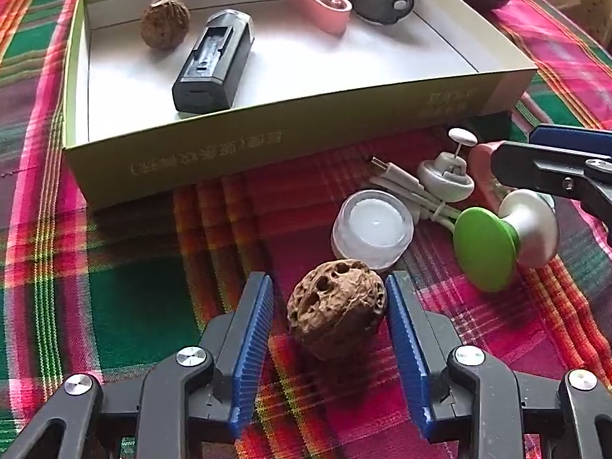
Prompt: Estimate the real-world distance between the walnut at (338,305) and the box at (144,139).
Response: 3.2 in

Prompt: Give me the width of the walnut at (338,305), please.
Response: 1.2 in

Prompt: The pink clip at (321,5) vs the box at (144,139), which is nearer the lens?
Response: The box

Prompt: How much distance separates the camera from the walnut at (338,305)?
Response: 4.1 in

